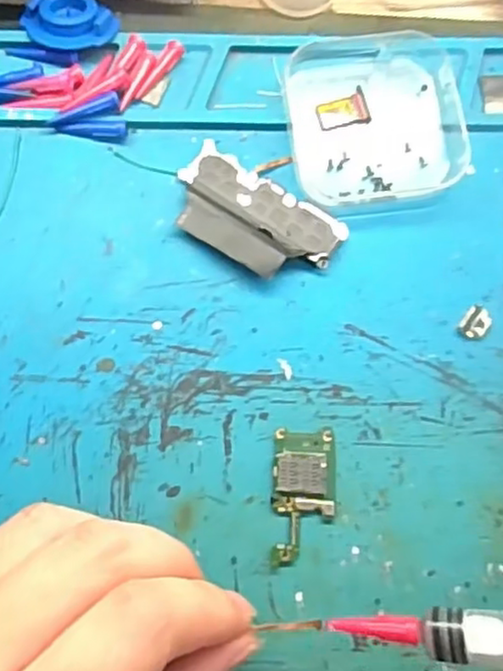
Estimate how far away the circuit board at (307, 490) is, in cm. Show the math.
Edges: (284, 429), (284, 567)
Physical span ≈ 4.5 cm
Apparent span = 567 - 429 = 138 px
Focal length ≈ 680 px
Distance = focal length · physical span / apparent span = 680 · 4.5 / 138 = 22.2 cm
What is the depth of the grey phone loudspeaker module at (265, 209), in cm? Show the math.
Edges: (178, 172), (326, 264)
Physical span ≈ 6.3 cm
Apparent span = √((326 - 178)² + (264 - 172)²) = 174 px
Distance = focal length · physical span / apparent span = 680 · 6.3 / 174 = 24.6 cm
